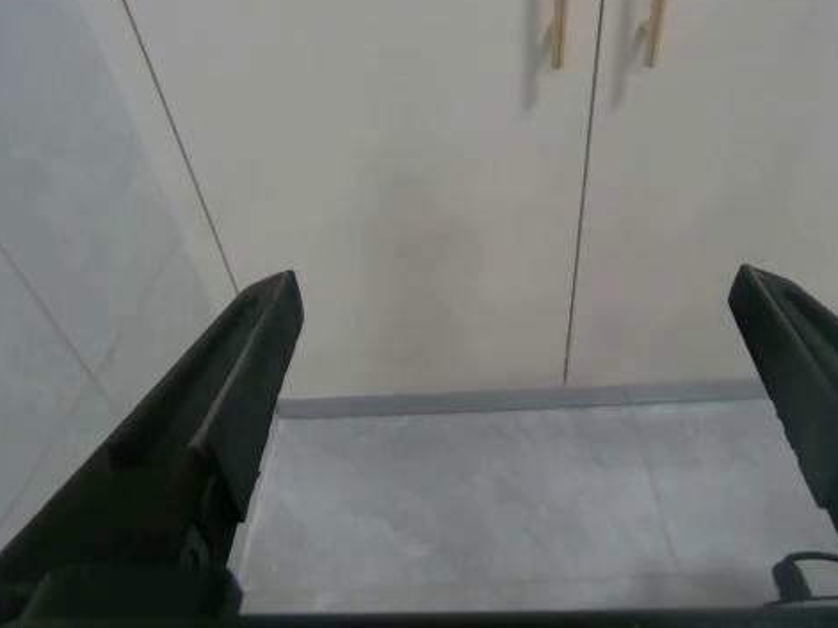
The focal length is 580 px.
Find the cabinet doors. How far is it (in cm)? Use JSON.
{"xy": [426, 166], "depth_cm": 58.6}
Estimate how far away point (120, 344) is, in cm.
53.5
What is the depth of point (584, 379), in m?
0.813
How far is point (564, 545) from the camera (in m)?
0.763
